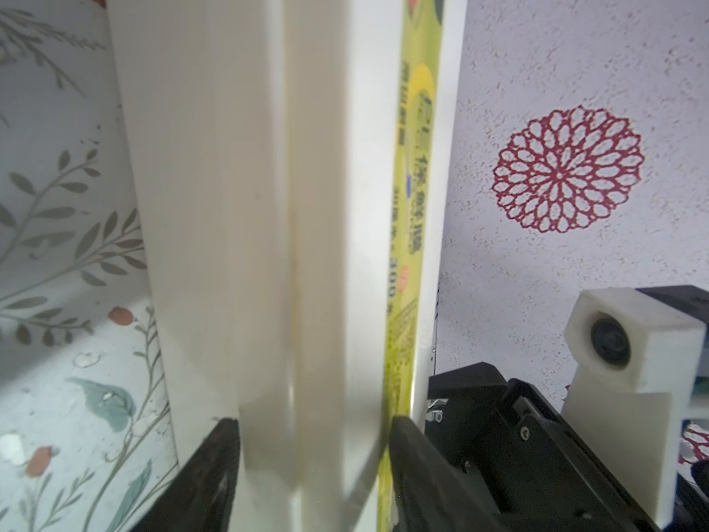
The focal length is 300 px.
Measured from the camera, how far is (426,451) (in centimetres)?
7.8

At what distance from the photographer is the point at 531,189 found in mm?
504

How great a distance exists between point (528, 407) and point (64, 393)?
213mm

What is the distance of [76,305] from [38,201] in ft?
0.113

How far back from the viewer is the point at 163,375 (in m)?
0.127

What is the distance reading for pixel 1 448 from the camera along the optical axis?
82 millimetres

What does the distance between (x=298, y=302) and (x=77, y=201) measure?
8.9 cm

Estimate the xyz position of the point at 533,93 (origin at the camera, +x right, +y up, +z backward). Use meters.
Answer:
(0.253, 0.232, -0.456)

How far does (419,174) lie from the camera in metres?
0.079

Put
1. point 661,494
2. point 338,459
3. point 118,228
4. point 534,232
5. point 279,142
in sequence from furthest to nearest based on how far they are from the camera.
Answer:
point 534,232
point 661,494
point 118,228
point 338,459
point 279,142

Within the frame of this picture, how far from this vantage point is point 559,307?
0.553 metres

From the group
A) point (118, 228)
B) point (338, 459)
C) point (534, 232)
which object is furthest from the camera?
point (534, 232)

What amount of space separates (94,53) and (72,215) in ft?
0.167

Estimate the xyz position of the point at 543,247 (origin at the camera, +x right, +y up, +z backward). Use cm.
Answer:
(30.7, 2.9, -52.9)

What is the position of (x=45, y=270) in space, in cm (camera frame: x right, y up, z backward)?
(-10.0, -0.1, -8.5)

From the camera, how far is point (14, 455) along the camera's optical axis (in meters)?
0.085

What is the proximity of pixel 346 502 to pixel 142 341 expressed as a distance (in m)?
0.098

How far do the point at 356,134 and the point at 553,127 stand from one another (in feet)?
1.721

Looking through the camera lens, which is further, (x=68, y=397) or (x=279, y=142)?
(x=68, y=397)

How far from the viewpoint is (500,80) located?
46.6cm

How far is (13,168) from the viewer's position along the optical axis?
0.076 m

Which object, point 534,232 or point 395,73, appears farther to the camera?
point 534,232

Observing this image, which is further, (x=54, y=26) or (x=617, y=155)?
(x=617, y=155)
